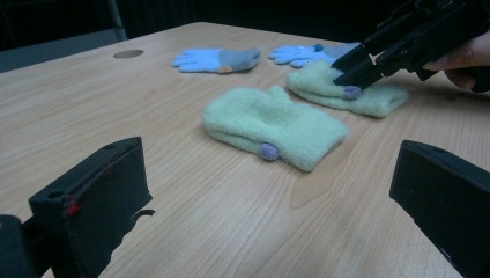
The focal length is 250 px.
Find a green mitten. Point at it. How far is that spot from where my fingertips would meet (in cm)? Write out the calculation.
Where the fingertips would meet: pixel (266, 155), depth ≈ 11.4 cm
Green mitten: pixel (274, 127), depth ≈ 20.0 cm
Ahead = object depth - fingertip depth = 20.0 - 11.4 = 8.6 cm
Right of the fingertips ≈ 1.4 cm
Down from the fingertips ≈ -1.6 cm
Straight-line distance = √(ahead² + right² + down²) = √(8.6² + 1.4² + (-1.6)²) = 8.9 cm
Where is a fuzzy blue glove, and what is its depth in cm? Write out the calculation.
Pixel: (205, 60)
Edges: (173, 60), (258, 60)
Apparent size = 258 - 173 = 85 px
Real size ≈ 12.8 cm
Depth = focal length · real size / apparent size = 250 · 12.8 / 85 = 37.6 cm
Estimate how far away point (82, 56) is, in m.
0.437
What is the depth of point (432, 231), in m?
0.075
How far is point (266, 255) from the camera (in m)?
0.135
